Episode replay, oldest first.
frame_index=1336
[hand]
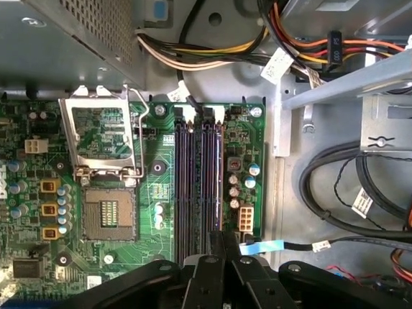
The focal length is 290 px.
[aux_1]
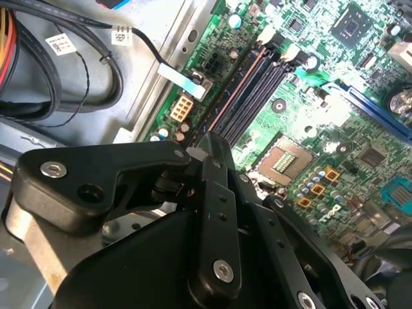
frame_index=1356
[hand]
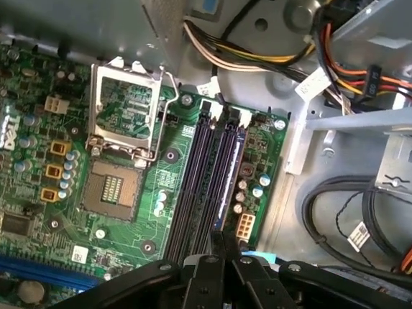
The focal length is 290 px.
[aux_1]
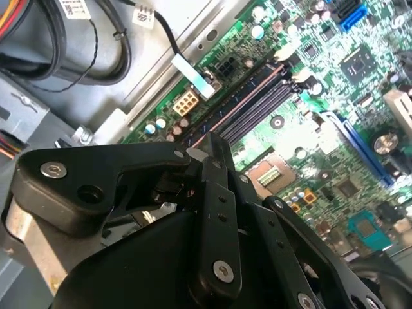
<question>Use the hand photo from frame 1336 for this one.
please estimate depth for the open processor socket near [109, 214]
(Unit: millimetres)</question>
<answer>roughly 219 mm</answer>
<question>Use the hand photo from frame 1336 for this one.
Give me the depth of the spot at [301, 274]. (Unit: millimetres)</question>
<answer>roughly 106 mm</answer>
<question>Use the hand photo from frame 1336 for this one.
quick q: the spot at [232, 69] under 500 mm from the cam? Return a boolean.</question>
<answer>true</answer>
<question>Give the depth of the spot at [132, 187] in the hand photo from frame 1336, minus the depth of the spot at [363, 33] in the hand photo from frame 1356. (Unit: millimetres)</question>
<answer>61 mm</answer>
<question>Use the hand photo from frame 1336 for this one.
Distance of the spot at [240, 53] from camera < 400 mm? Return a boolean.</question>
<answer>true</answer>
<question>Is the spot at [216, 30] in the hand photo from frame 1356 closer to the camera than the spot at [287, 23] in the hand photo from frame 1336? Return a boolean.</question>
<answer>false</answer>
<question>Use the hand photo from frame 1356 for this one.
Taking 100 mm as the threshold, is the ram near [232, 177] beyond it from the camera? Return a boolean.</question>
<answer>true</answer>
